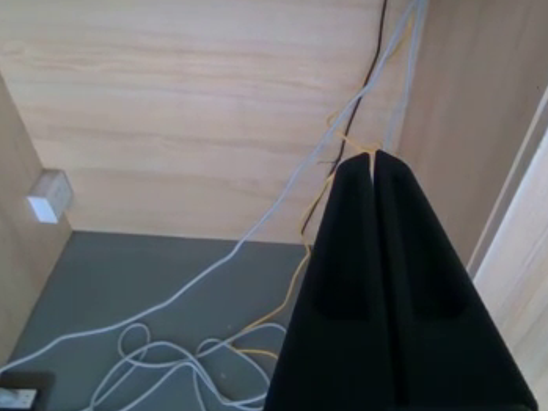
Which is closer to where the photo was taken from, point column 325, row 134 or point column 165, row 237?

Point column 325, row 134.

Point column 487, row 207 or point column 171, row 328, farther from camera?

Point column 171, row 328.

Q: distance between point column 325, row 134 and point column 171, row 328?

52.6 cm.

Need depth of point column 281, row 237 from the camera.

126.9 cm.

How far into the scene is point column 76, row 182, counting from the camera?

120.9 cm.

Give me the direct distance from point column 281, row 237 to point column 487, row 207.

82.3 cm.

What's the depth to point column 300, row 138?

102.8 cm.

